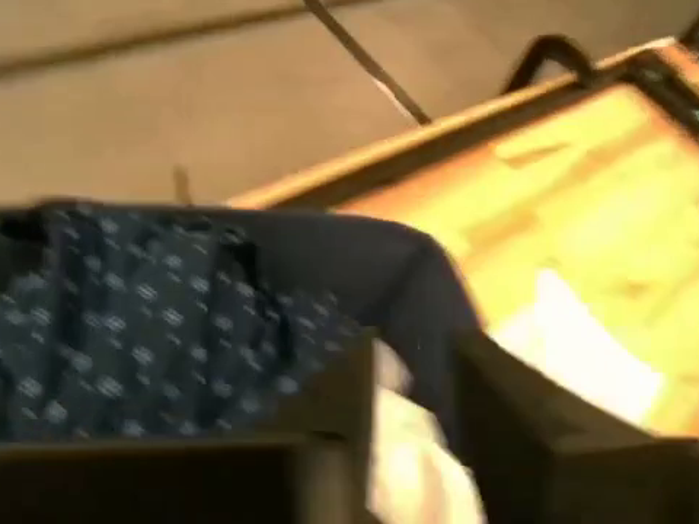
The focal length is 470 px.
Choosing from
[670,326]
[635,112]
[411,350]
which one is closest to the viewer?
[411,350]

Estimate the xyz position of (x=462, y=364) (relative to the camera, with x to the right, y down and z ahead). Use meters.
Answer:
(0.022, 0.020, 0.092)

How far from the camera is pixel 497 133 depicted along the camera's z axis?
0.522 metres

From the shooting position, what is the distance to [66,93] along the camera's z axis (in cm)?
156.3

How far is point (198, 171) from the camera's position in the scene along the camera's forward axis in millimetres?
1502

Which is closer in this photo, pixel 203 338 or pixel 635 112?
pixel 203 338

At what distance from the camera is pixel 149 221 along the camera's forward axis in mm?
239

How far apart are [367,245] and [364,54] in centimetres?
195.1

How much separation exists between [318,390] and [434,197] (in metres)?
0.401

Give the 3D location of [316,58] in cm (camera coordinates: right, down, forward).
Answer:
(-13.1, -82.5, 192.7)

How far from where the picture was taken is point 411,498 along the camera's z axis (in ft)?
0.678

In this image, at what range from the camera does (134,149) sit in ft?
4.918

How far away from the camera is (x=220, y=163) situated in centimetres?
153.5

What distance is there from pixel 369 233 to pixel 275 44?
1902mm

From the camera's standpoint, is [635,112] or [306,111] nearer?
[635,112]

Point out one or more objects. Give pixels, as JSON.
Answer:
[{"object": "navy dotted cloth", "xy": [125, 335]}]

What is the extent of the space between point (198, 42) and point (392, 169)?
168.2 centimetres

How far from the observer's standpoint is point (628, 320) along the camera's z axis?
0.421m
